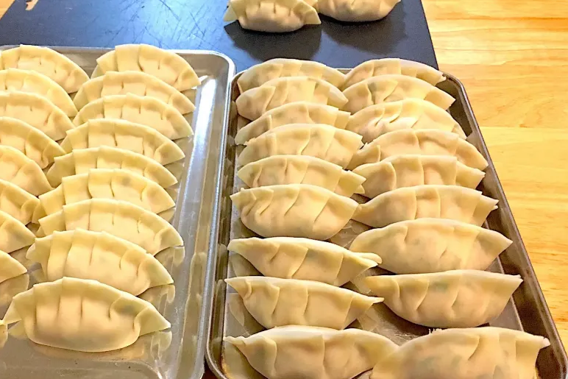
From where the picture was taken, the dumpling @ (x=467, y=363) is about 41.6 cm away.
